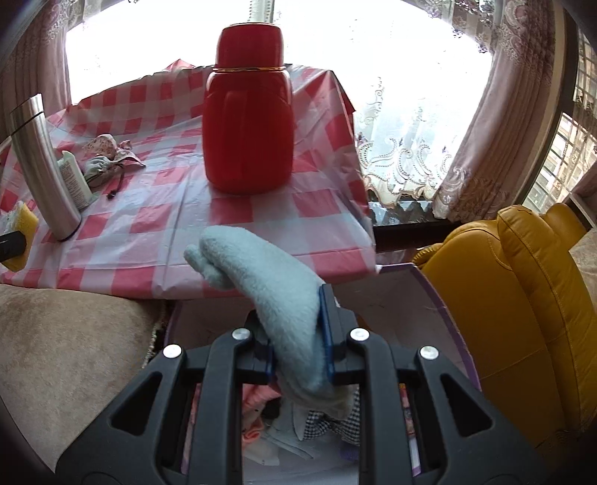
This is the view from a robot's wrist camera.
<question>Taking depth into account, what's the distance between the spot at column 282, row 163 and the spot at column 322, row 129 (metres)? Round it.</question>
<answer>0.11</answer>
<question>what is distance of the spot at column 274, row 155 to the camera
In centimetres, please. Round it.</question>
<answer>28</answer>
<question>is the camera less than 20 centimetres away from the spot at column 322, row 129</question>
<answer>no</answer>
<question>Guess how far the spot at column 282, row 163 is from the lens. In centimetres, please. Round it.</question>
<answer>30</answer>
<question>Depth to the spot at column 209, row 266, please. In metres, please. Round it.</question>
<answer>0.12</answer>
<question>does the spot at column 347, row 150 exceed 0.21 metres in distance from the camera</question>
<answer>yes</answer>
